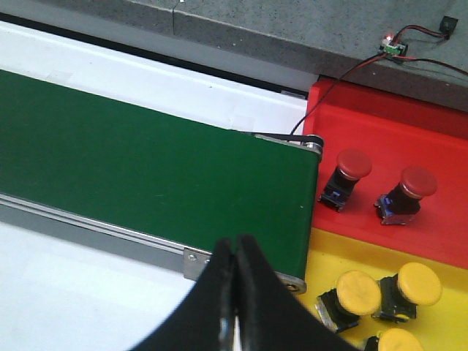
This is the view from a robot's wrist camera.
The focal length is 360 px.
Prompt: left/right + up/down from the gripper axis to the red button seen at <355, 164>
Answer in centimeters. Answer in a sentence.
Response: The alignment correction needed for the red button seen at <355, 164> in gripper coordinates is 12.7 cm right and 6.2 cm down.

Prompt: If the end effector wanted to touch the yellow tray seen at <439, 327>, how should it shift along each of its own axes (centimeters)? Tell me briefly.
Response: 20.8 cm right, 21.2 cm down and 19.3 cm forward, gripper frame.

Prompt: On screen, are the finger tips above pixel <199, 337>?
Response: Yes.

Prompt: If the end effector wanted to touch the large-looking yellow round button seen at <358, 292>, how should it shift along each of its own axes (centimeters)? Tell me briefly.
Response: 10.3 cm right, 13.5 cm down and 15.2 cm forward, gripper frame.

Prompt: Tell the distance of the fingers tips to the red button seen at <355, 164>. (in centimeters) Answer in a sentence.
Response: It measures 30.2 cm.

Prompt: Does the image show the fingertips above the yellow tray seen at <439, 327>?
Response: Yes.

